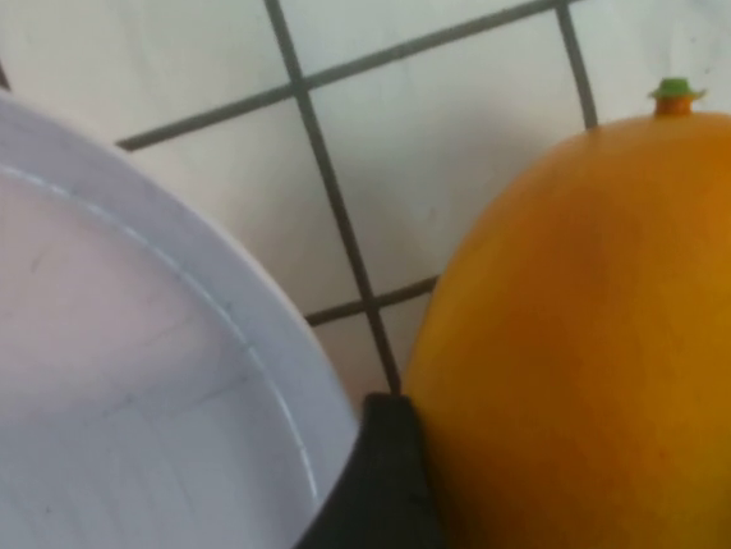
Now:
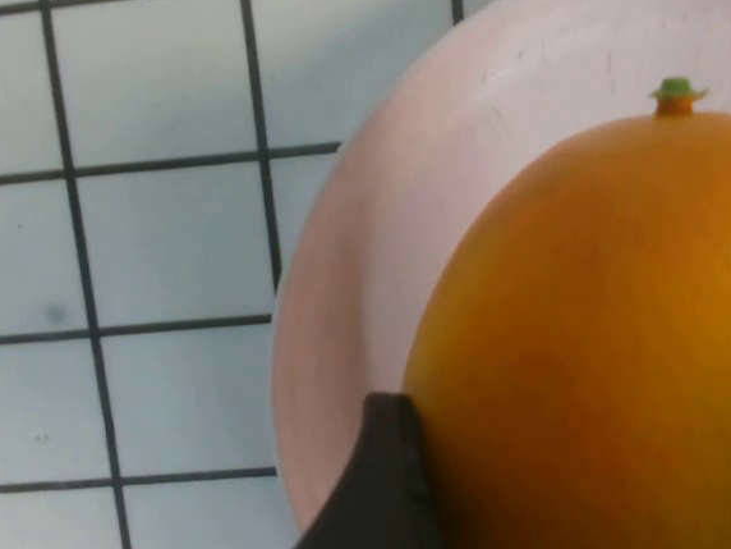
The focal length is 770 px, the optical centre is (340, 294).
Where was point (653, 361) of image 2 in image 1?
moved
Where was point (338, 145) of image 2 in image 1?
out of view
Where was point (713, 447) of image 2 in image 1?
moved
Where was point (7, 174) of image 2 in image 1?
out of view
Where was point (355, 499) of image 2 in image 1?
on the gripper
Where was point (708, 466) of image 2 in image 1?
moved
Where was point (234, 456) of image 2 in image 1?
out of view
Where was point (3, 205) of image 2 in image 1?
out of view
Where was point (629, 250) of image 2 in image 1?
moved
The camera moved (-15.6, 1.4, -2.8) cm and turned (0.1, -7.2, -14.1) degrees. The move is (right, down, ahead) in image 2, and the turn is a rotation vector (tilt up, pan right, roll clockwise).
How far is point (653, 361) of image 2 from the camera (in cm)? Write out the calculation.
Match in image 1: it moved, so can't triangulate
Estimated depth ≈ 8.8 cm
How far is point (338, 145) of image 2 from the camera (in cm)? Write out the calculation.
Match in image 1: out of view, so can't triangulate
Estimated depth ≈ 18.6 cm
